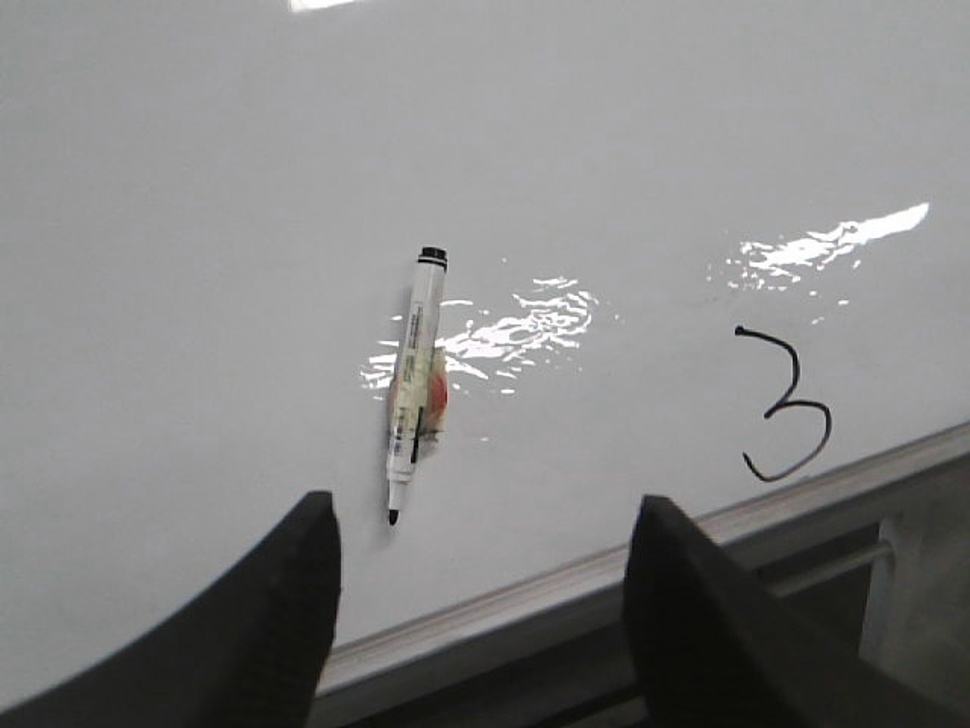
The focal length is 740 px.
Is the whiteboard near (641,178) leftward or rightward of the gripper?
Right.
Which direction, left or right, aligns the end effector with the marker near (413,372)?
Left.
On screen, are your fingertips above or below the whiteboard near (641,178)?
Below.
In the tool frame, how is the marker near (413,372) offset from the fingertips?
3.3 centimetres left / 7.7 centimetres down / 24.6 centimetres forward.
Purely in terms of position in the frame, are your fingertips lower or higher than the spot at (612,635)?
Higher.
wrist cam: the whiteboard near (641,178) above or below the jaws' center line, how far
0.5 centimetres up.
